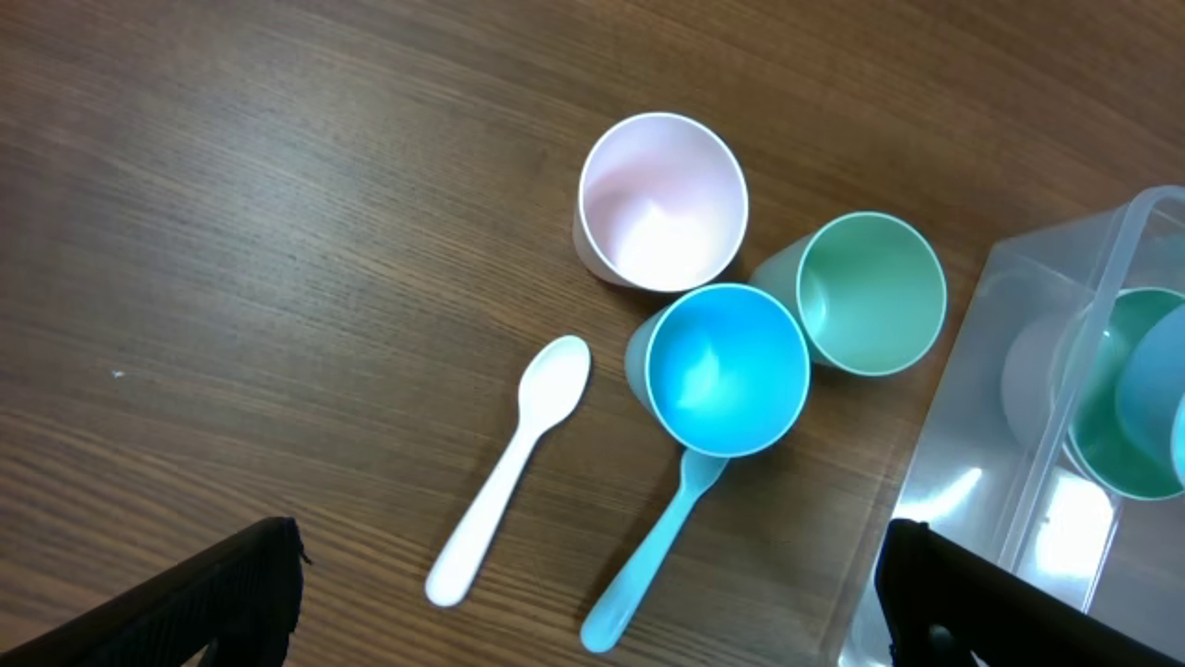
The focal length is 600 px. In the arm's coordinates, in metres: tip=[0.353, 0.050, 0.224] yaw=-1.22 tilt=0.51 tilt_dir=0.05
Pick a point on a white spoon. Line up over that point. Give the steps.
White spoon: pixel (552, 382)
Spot straight below the gripper: (520, 410)
Gap right in the picture: about 0.017 m
Gap up in the picture: about 0.015 m
Picture right, in the arm's axes = (cos(yaw), sin(yaw)) = (cos(-1.22), sin(-1.22)) = (0.344, -0.939)
Picture up, in the arm's axes = (-sin(yaw), cos(yaw)) = (0.939, 0.344)
Move = gap right * picture right + gap up * picture up = 0.017 * (0.344, -0.939) + 0.015 * (0.939, 0.344) = (0.020, -0.011) m
Target = tip + move = (0.353, 0.050) + (0.020, -0.011) = (0.373, 0.039) m
Length of the move = sqrt(0.020^2 + (-0.011)^2) = 0.023 m
Lined up before moving (within 0.02 m)? 0.023 >= 0.02, so no
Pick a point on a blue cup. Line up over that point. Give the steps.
Blue cup: pixel (717, 360)
Spot straight below the gripper: (520, 410)
Gap right in the picture: about 0.109 m
Gap up in the picture: about 0.027 m
Picture right, in the arm's axes = (cos(yaw), sin(yaw)) = (cos(-1.22), sin(-1.22)) = (0.344, -0.939)
Picture up, in the arm's axes = (-sin(yaw), cos(yaw)) = (0.939, 0.344)
Move = gap right * picture right + gap up * picture up = 0.109 * (0.344, -0.939) + 0.027 * (0.939, 0.344) = (0.063, -0.093) m
Target = tip + move = (0.353, 0.050) + (0.063, -0.093) = (0.416, -0.043) m
Length of the move = sqrt(0.063^2 + (-0.093)^2) = 0.112 m
Lined up before moving (within 0.02 m)? 0.112 >= 0.02, so no
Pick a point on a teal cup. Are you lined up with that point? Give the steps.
Teal cup: pixel (858, 280)
Spot straight below the gripper: (520, 410)
Gap right in the picture: about 0.185 m
Gap up in the picture: about 0.073 m
Picture right, in the arm's axes = (cos(yaw), sin(yaw)) = (cos(-1.22), sin(-1.22)) = (0.344, -0.939)
Picture up, in the arm's axes = (-sin(yaw), cos(yaw)) = (0.939, 0.344)
Move = gap right * picture right + gap up * picture up = 0.185 * (0.344, -0.939) + 0.073 * (0.939, 0.344) = (0.132, -0.149) m
Target = tip + move = (0.353, 0.050) + (0.132, -0.149) = (0.485, -0.099) m
Length of the move = sqrt(0.132^2 + (-0.149)^2) = 0.199 m
Lined up (within 0.02 m)? 0.199 >= 0.02, so no
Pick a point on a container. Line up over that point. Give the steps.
Container: pixel (997, 488)
Spot straight below the gripper: (520, 410)
Gap right in the picture: about 0.231 m
Gap up in the picture: about -0.035 m
Picture right, in the arm's axes = (cos(yaw), sin(yaw)) = (cos(-1.22), sin(-1.22)) = (0.344, -0.939)
Picture up, in the arm's axes = (-sin(yaw), cos(yaw)) = (0.939, 0.344)
Move = gap right * picture right + gap up * picture up = 0.231 * (0.344, -0.939) + (-0.035) * (0.939, 0.344) = (0.047, -0.229) m
Target = tip + move = (0.353, 0.050) + (0.047, -0.229) = (0.400, -0.179) m
Length of the move = sqrt(0.047^2 + (-0.229)^2) = 0.234 m
Lined up before moving (within 0.02 m)? 0.234 >= 0.02, so no
